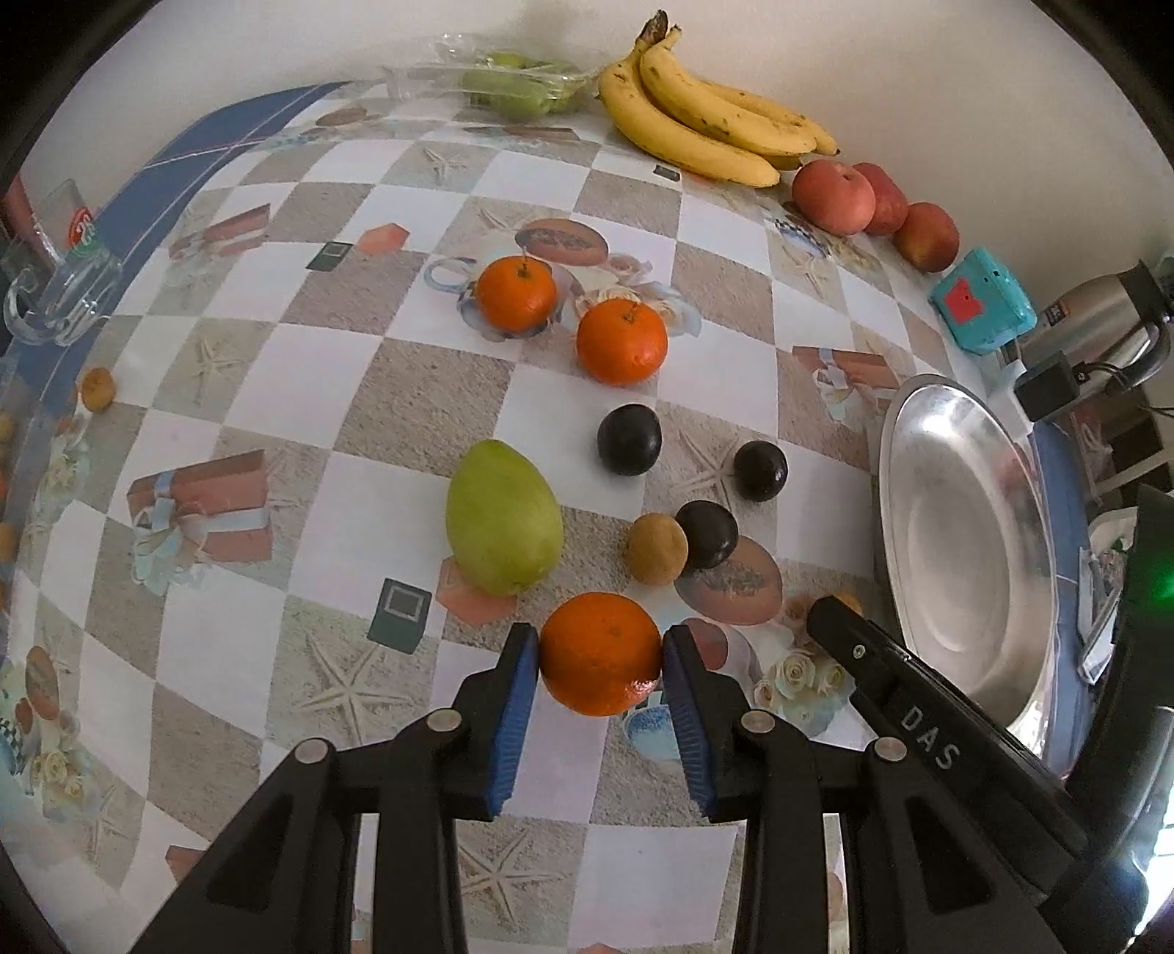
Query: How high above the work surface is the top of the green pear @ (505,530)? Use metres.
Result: It reaches 0.034 metres.
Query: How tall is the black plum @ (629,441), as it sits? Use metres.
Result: It stands 0.023 metres high.
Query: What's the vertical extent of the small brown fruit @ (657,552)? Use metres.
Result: It's 0.021 metres tall.
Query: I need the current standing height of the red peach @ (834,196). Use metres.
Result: It's 0.056 metres tall.
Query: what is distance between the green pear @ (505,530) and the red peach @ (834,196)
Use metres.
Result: Roughly 0.367 metres in a straight line.
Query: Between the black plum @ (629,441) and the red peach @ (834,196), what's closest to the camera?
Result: It's the black plum.
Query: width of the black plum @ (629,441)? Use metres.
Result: Close to 0.025 metres.
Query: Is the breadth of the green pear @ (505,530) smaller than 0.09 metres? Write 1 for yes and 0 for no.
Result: 1
